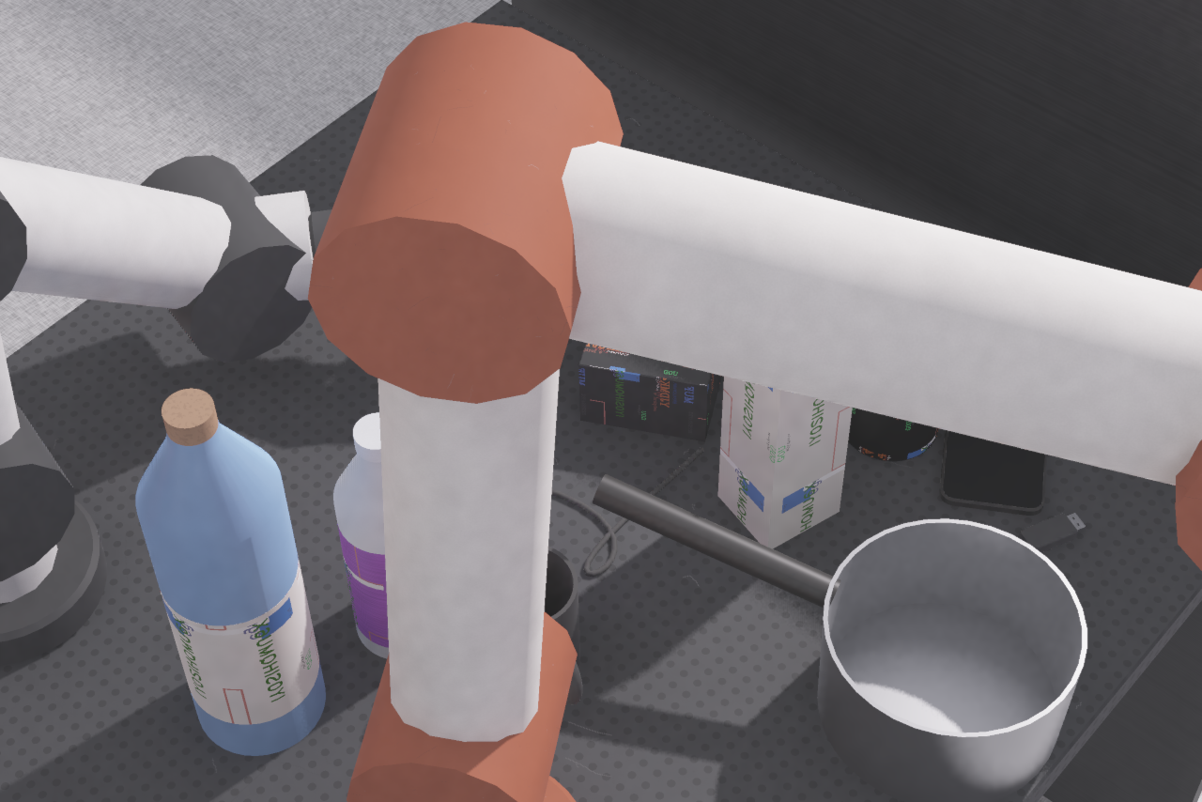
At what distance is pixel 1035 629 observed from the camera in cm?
142.7

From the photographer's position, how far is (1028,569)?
1399mm

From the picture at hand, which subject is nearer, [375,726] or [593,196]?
[593,196]

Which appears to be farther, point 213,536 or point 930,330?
point 213,536

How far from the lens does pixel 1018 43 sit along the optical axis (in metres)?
1.548

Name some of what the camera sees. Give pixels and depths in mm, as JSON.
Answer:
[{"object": "pot", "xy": [920, 647], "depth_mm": 1445}]

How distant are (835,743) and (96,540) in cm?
53.8

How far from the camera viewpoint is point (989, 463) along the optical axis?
60.79 inches

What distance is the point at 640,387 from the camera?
5.050ft

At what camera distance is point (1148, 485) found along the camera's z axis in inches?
60.62

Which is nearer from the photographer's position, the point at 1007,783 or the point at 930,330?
the point at 930,330

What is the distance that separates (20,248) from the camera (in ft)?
3.992

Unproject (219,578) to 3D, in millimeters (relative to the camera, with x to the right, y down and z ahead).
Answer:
(-228, 106, 1244)

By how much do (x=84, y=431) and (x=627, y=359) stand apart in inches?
16.51

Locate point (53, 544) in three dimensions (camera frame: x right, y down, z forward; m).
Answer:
(-0.369, 0.097, 1.402)

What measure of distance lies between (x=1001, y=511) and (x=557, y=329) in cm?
76.5

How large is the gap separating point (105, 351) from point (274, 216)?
219mm

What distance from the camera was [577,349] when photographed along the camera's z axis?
163.3 centimetres
